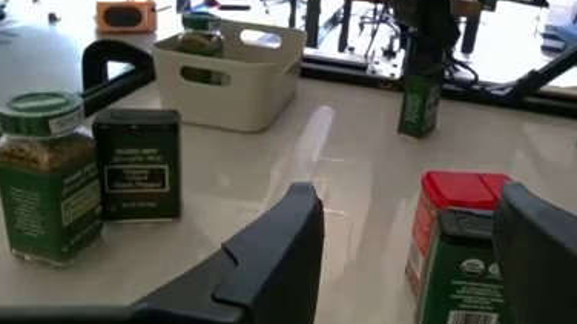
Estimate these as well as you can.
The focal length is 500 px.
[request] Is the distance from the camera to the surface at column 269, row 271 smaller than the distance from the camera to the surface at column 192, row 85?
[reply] Yes.
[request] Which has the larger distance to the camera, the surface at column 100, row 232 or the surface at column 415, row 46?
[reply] The surface at column 415, row 46.
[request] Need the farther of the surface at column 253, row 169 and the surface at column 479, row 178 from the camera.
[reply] The surface at column 253, row 169.
